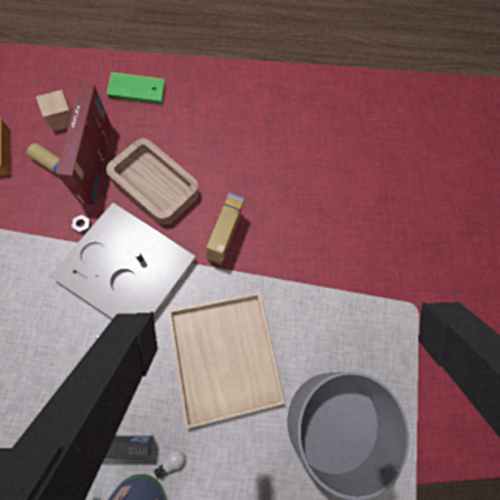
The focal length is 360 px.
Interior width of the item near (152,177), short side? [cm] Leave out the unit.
5.7
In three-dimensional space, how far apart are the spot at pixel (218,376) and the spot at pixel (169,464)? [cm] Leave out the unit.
10.5
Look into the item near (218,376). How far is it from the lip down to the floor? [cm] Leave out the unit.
1.2
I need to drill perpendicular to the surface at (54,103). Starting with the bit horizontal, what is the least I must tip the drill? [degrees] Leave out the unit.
90
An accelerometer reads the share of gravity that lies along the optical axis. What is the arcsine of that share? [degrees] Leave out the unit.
72
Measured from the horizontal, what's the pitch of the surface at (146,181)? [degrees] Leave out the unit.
0
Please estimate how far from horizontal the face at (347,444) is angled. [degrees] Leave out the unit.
0
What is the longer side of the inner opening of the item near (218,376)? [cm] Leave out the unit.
13.2
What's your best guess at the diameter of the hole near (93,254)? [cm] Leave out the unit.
3.3
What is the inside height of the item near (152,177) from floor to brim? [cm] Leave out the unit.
1.7
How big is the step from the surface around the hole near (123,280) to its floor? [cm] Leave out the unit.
1.2
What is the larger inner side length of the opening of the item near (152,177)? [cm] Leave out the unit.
9.4
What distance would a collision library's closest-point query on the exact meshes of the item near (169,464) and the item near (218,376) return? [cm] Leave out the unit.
2.4
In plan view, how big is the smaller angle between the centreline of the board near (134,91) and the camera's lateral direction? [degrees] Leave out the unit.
3
